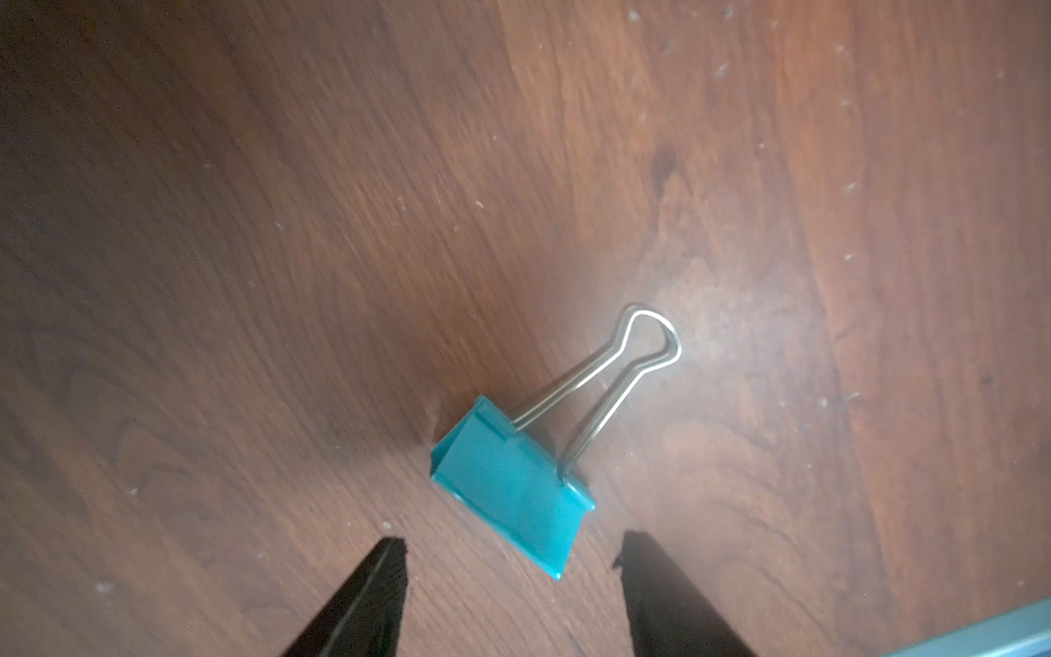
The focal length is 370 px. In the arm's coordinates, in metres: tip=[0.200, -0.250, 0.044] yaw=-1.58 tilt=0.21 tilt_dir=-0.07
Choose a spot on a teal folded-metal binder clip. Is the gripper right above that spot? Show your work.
Teal folded-metal binder clip: at (490, 466)
Where the gripper would land: (518, 498)
Offset right in the picture ≈ -0.009 m
Offset up in the picture ≈ 0.008 m
Picture right, in the arm's axes = (cos(yaw), sin(yaw)) = (cos(-1.58), sin(-1.58)) = (-0.009, -1.000)
Picture up, in the arm's axes = (-sin(yaw), cos(yaw)) = (1.000, -0.009)
Move = offset right × picture right + offset up × picture up = -0.009 × (-0.009, -1.000) + 0.008 × (1.000, -0.009) = (0.008, 0.009) m
Goal = tip + move = (0.200, -0.250) + (0.008, 0.009) = (0.208, -0.241) m
Length of the move = √(0.008² + 0.009²) = 0.012 m
Lined up (within 0.02 m)? 0.012 < 0.02, so yes
